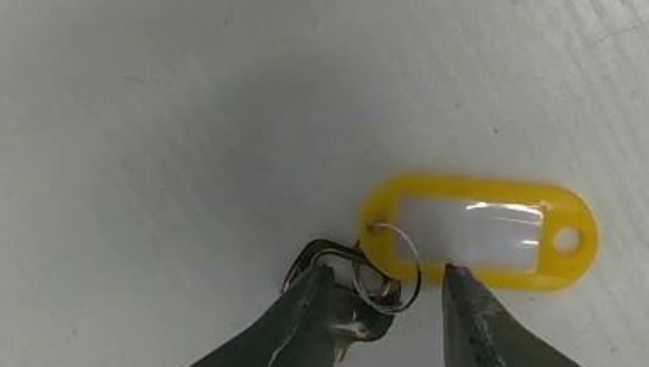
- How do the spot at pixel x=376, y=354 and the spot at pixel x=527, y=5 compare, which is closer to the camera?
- the spot at pixel x=527, y=5
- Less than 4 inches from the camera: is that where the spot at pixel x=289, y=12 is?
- no
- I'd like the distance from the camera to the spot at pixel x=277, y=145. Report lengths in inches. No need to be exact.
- 6 inches
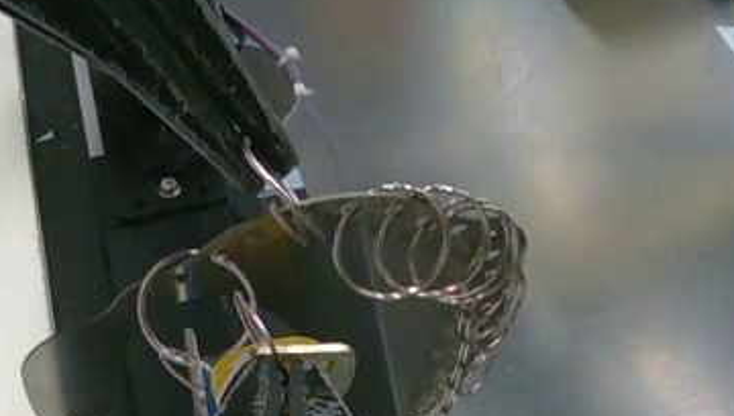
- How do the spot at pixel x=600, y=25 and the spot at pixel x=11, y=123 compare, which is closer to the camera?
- the spot at pixel x=11, y=123
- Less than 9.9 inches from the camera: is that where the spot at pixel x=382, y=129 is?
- no
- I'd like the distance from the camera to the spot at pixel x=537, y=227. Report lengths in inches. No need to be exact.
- 22 inches
